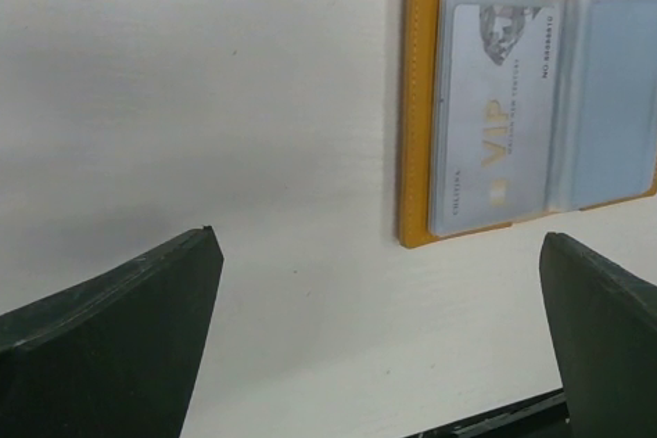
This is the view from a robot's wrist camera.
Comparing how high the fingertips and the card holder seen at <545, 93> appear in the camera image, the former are lower.
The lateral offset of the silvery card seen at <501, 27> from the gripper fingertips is 4.2 cm to the right.
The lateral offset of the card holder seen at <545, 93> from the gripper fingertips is 6.4 cm to the right.
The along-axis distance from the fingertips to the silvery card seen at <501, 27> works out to 10.7 cm.
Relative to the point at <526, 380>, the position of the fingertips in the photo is higher.
